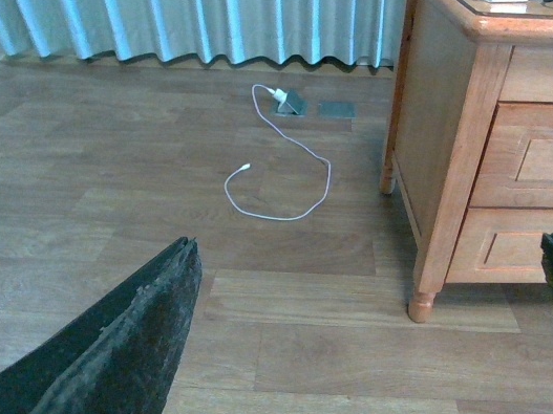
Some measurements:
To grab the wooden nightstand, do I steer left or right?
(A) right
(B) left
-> (A)
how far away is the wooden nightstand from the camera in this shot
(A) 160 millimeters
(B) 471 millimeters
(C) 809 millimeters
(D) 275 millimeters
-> (B)
